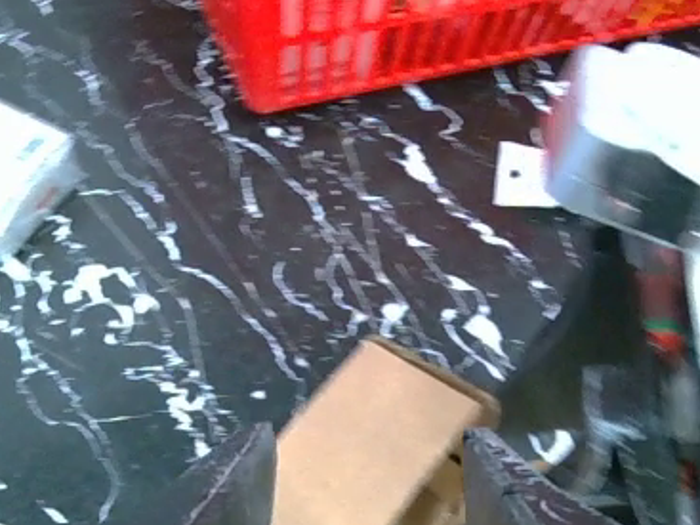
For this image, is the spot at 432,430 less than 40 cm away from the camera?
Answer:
Yes.
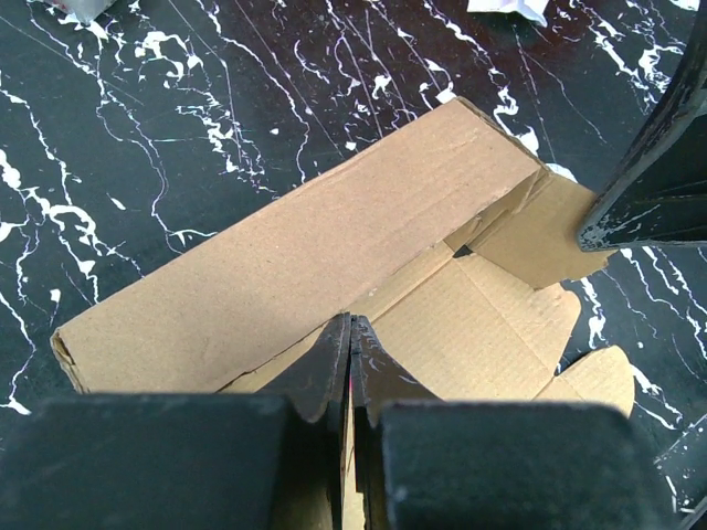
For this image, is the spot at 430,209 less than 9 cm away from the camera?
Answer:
No.
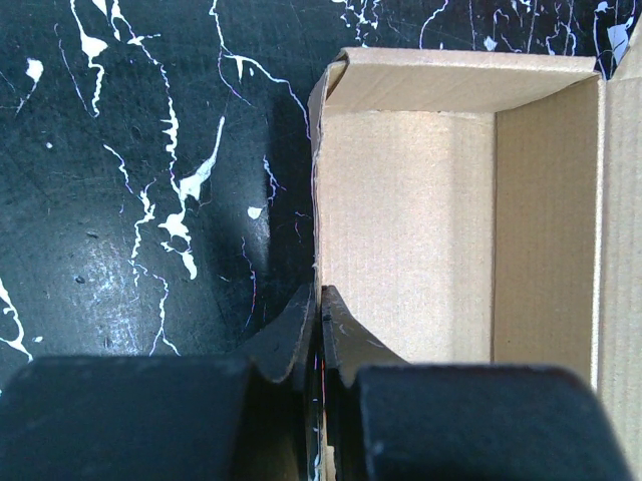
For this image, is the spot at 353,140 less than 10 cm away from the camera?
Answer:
No.
